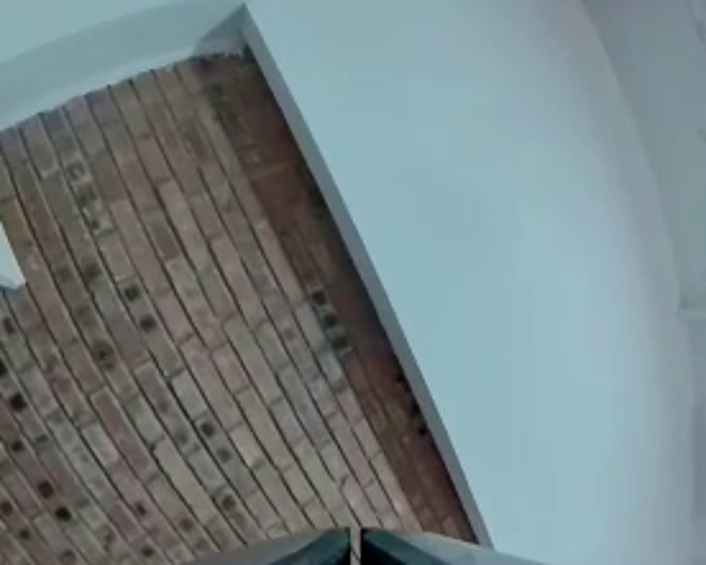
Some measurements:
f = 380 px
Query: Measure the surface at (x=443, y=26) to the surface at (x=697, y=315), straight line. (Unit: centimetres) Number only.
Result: 176.4
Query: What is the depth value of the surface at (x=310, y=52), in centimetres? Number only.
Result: 87.2
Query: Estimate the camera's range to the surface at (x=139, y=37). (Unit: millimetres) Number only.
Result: 735
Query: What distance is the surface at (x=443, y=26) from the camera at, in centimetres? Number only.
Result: 106.5
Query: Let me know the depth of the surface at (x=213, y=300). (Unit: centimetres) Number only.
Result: 85.5
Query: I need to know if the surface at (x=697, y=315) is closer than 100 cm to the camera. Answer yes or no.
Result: no
